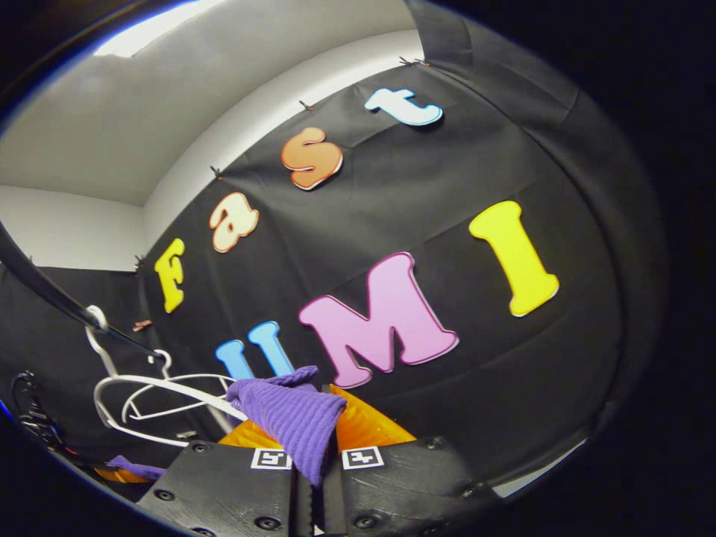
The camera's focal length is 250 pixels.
[request] Camera-to-surface at <259, 274> range?
[reply] 65 cm from the camera.
[request] Camera-to-surface at <133, 301> range?
[reply] 84 cm from the camera.
[request] Camera-to-surface at <494, 364> range?
[reply] 43 cm from the camera.
